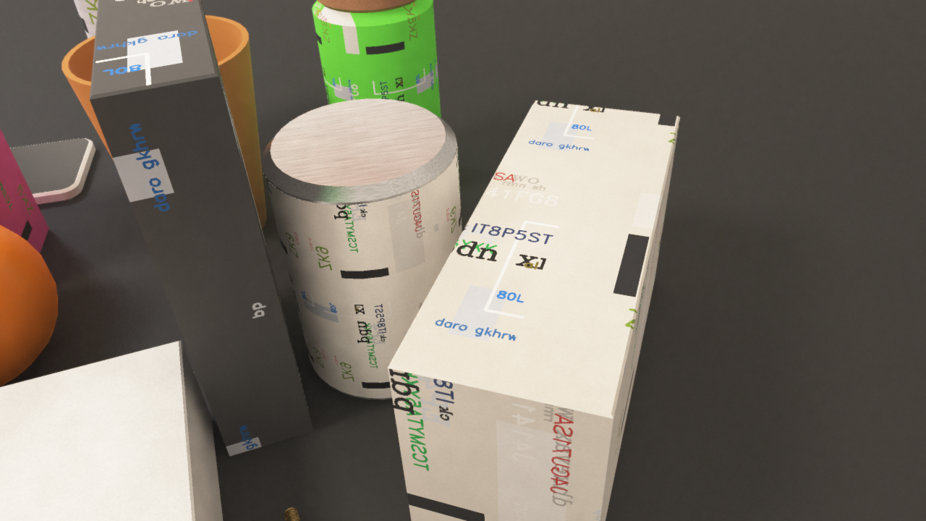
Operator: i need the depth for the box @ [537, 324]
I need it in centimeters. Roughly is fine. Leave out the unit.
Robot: 22
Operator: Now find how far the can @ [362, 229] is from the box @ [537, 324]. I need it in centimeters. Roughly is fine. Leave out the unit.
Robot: 8
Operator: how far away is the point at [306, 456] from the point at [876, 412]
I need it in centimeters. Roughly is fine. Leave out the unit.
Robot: 23
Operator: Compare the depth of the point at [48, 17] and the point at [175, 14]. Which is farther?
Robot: point at [48, 17]
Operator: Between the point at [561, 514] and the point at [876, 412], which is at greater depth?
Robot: point at [876, 412]
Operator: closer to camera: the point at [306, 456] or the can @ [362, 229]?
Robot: can @ [362, 229]
